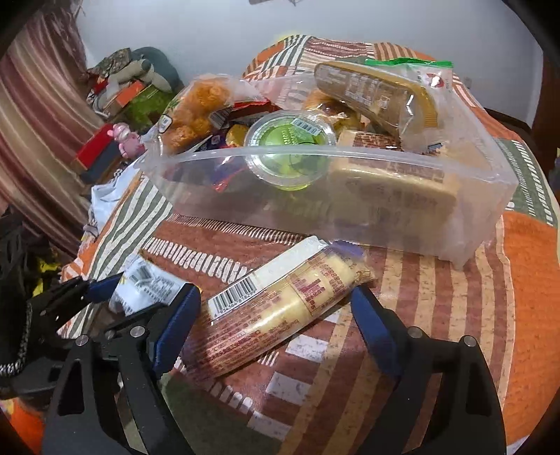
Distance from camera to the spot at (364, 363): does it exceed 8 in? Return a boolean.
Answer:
False
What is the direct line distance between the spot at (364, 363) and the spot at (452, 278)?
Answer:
3 in.
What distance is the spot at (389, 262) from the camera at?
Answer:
5 in.
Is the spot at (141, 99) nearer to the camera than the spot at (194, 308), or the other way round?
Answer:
The spot at (194, 308).
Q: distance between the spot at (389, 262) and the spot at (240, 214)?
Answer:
4 in.
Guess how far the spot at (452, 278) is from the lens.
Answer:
4 in.
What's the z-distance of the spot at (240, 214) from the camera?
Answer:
6 in.
